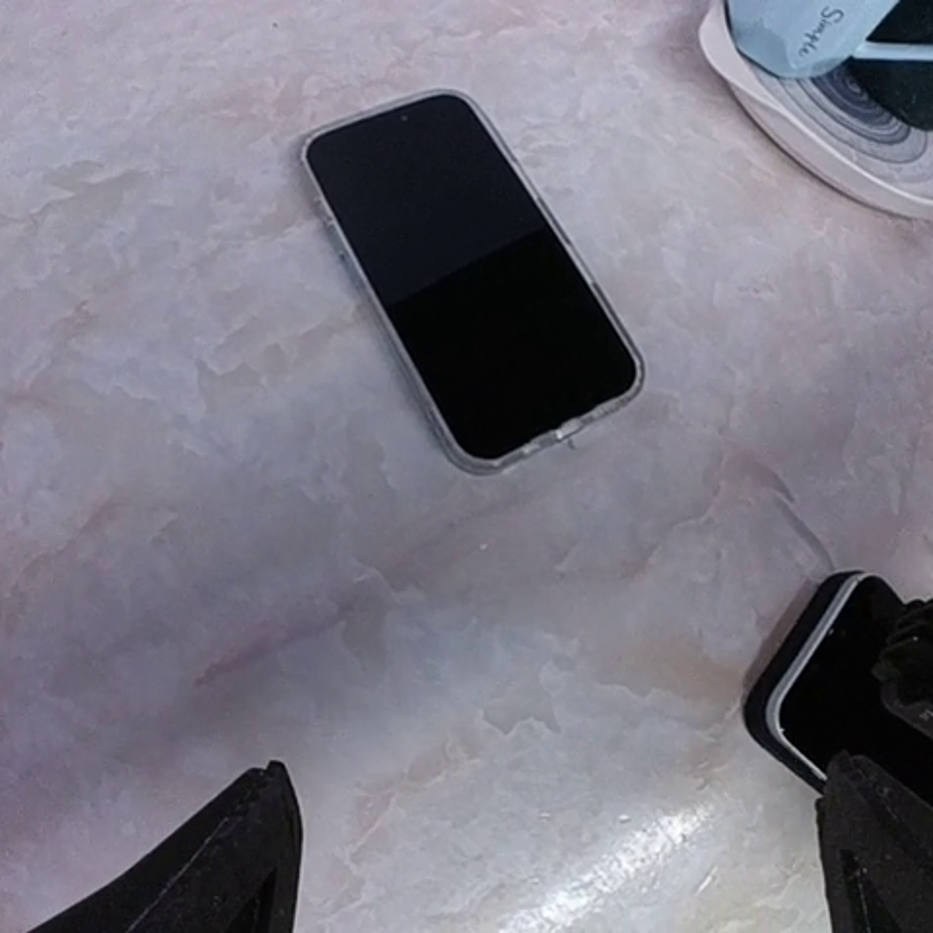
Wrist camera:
> As a shutter curtain closes across the frame starting from the right, which is hidden last, the phone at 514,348 or the dark mug at 932,96?
the phone
> Reading this photo right to left, which comes first, the phone or the light blue mug at 790,37?
the light blue mug
> Sweeping a ruler's edge top-to-bottom across the picture, which object does it meet first, the light blue mug at 790,37 or the phone?
the light blue mug
> Would pushing the dark mug at 932,96 away from the light blue mug at 790,37 send it rightward in this image?
yes
> If you stood beside the camera facing the same way as the lens, which side is the plate at 902,170 on, right or left?
right
